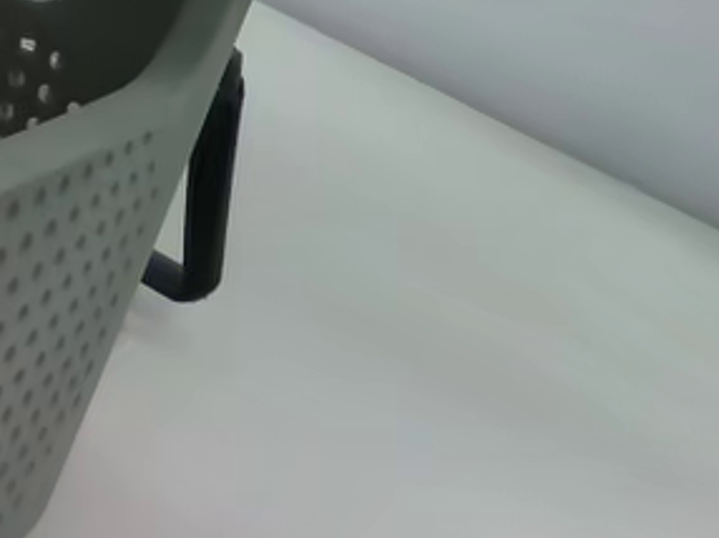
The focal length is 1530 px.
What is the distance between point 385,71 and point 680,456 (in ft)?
1.280

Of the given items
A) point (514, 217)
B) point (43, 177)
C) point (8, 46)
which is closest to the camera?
point (43, 177)

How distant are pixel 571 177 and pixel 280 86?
18.5cm

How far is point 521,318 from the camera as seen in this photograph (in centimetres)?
68.9

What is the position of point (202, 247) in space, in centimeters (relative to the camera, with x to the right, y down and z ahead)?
(-5.4, -0.7, 52.6)

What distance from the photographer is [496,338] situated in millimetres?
661

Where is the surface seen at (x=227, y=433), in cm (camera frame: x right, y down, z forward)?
(-4.4, 5.5, 51.2)

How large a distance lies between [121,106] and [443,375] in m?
0.330

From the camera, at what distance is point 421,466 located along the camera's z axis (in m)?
0.541

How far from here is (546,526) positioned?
0.538 meters

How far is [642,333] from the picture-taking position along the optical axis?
2.391 ft

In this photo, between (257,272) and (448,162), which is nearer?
(257,272)

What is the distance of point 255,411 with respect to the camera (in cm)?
53.1

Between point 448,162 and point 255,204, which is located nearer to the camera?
point 255,204

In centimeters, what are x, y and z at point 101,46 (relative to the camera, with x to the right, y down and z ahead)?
(-6.9, -6.0, 41.3)

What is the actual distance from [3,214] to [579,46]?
2.267 feet

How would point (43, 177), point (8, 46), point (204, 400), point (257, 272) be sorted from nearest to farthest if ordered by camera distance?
point (43, 177) → point (8, 46) → point (204, 400) → point (257, 272)

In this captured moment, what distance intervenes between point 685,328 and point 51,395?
457mm

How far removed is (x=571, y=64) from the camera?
0.931 m

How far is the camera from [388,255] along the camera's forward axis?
27.34 inches

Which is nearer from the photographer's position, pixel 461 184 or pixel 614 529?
pixel 614 529

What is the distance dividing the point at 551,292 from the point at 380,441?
0.210 metres

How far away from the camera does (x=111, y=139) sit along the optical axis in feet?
0.936
